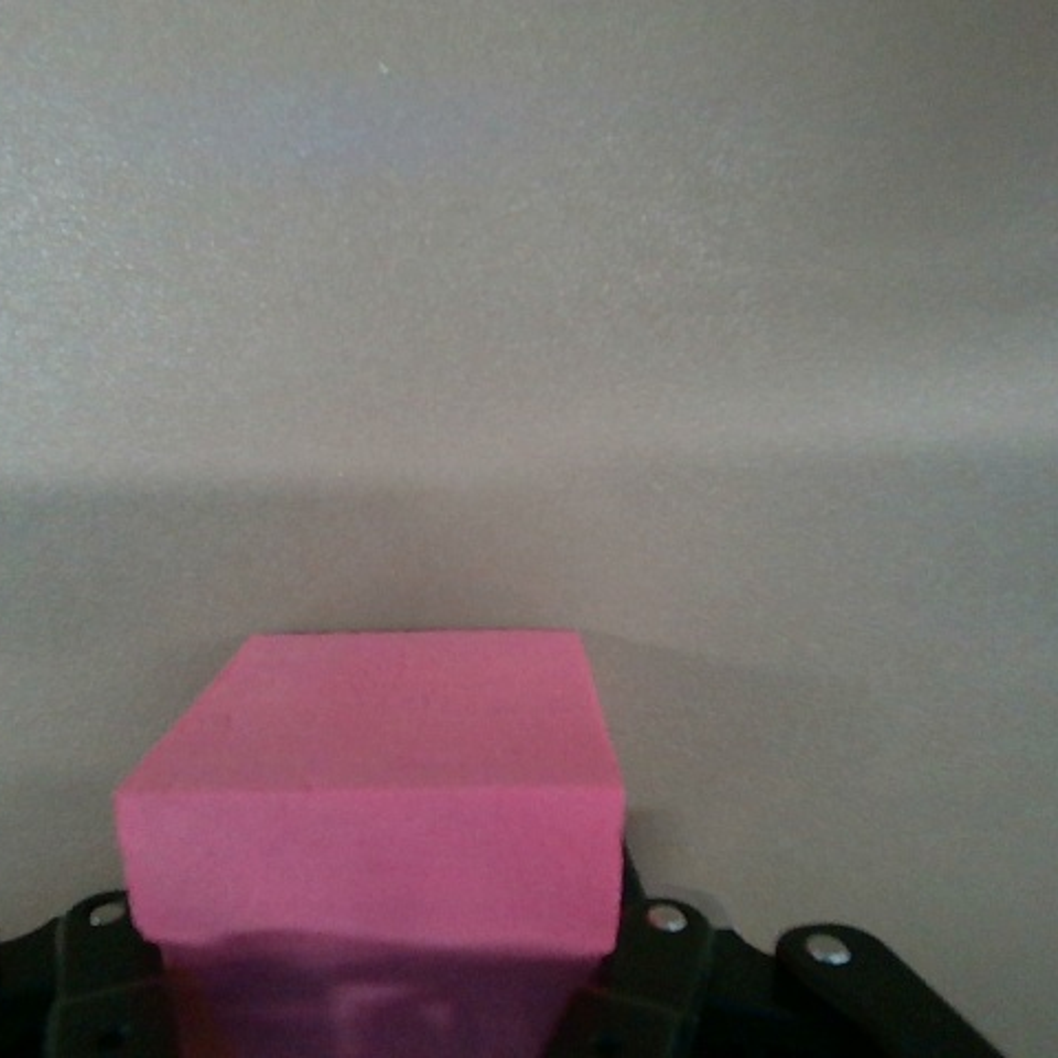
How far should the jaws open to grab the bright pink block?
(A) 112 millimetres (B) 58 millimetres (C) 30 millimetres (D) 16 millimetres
B

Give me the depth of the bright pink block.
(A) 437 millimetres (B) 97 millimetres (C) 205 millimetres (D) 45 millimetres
B

